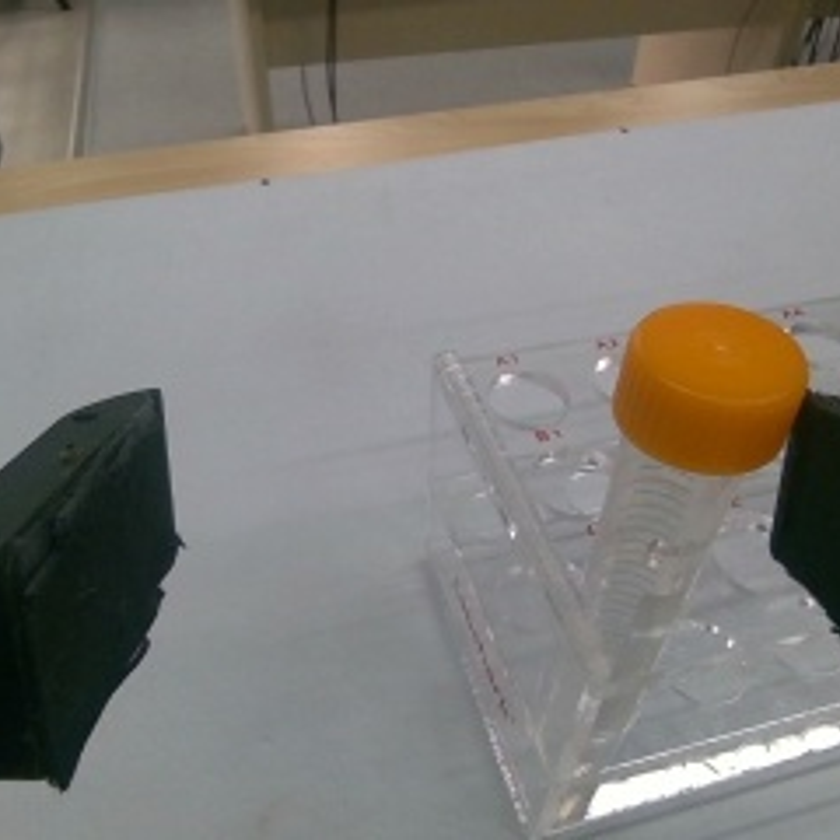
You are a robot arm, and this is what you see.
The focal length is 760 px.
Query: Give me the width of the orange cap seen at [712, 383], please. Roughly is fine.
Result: approx. 2 centimeters
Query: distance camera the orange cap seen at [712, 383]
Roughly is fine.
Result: approx. 9 centimeters
